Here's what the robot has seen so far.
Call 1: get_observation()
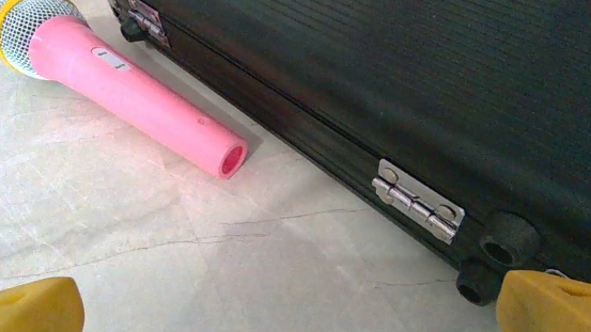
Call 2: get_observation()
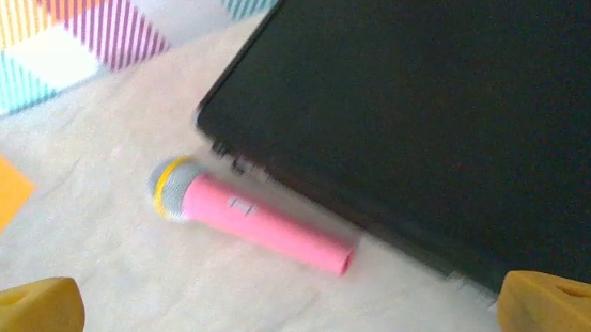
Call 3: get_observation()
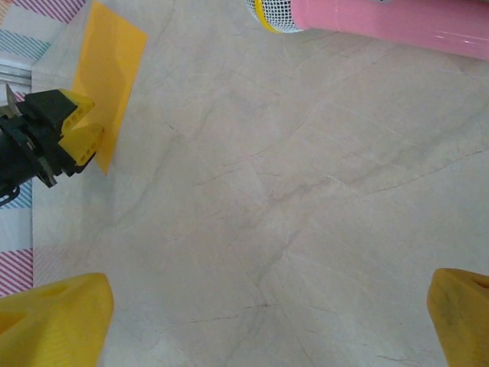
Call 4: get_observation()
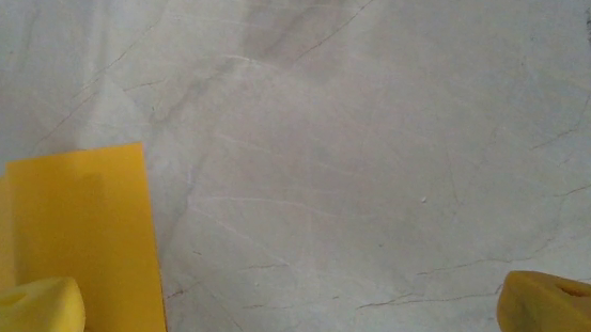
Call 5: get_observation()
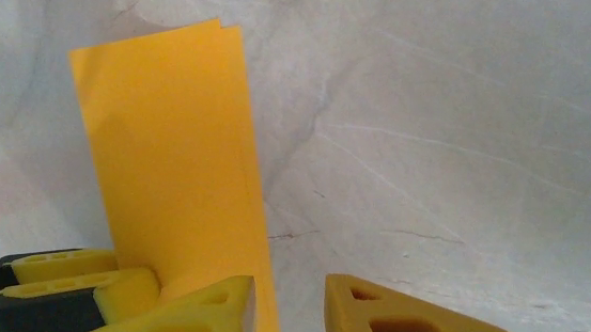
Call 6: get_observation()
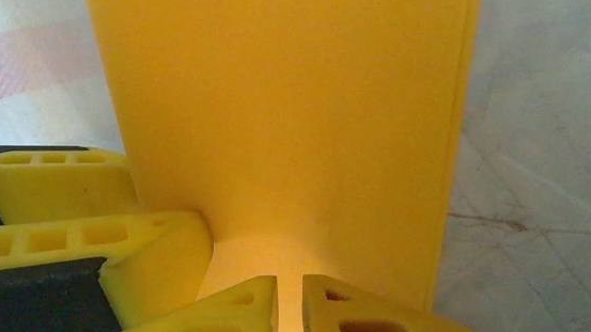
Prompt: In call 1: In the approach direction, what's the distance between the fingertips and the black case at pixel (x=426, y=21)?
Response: Approx. 8.5 cm.

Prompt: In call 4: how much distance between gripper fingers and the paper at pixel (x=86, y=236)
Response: Approx. 17.5 cm.

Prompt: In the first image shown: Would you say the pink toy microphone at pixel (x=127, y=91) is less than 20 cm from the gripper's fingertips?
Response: Yes.

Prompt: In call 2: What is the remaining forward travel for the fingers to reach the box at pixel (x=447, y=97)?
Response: Approx. 16.3 cm.

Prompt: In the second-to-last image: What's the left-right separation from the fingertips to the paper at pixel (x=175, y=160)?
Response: Left by 4.9 cm.

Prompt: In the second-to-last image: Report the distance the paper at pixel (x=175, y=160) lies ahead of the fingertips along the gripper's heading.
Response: Approx. 9.4 cm.

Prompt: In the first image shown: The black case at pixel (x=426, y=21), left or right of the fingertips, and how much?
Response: Right by 5.0 cm.

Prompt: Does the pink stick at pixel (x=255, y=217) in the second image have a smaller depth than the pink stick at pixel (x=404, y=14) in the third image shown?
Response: No.

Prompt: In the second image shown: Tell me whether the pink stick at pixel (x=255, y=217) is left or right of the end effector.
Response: Left.

